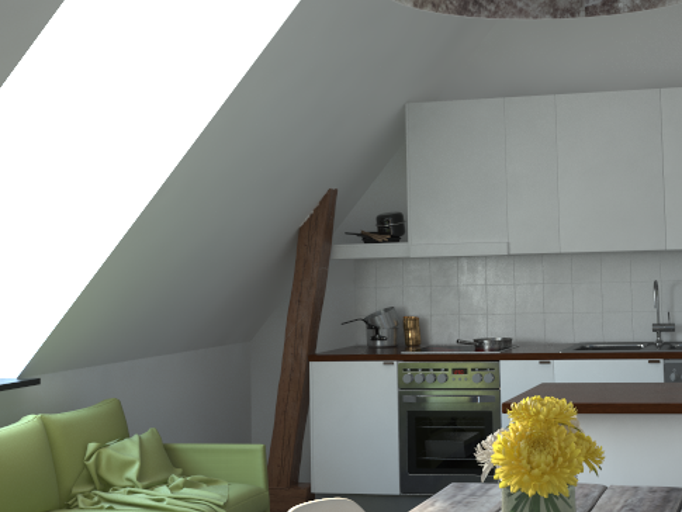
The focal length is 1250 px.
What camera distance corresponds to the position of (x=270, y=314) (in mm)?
8105

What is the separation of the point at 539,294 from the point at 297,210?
1.56 meters

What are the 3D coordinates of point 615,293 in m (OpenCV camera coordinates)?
(1.63, 0.23, 7.34)

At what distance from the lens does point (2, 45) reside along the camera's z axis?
404 cm

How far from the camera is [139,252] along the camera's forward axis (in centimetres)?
593

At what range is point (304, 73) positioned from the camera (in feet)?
19.5

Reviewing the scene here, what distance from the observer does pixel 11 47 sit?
4086 millimetres

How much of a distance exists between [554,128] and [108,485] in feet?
10.1

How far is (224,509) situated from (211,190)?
4.98 ft

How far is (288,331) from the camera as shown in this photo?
7.40 metres

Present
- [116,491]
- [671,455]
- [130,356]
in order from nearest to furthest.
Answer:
[671,455], [116,491], [130,356]

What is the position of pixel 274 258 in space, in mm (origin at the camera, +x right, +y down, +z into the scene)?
(-381, 8, 7428)

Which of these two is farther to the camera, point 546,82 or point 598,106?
point 546,82

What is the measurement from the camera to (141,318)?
6.49 m

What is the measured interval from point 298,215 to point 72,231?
5.80 ft

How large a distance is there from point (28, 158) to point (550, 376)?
114 inches

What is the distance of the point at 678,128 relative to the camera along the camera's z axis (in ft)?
22.2

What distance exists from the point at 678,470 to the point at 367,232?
11.9 ft

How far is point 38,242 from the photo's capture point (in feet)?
19.1

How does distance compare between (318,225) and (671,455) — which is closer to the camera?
(671,455)

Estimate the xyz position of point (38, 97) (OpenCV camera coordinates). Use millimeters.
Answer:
(-1365, -725, 5825)

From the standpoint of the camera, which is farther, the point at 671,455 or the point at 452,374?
the point at 452,374

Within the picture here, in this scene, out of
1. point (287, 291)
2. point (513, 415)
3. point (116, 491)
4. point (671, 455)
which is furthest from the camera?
point (287, 291)
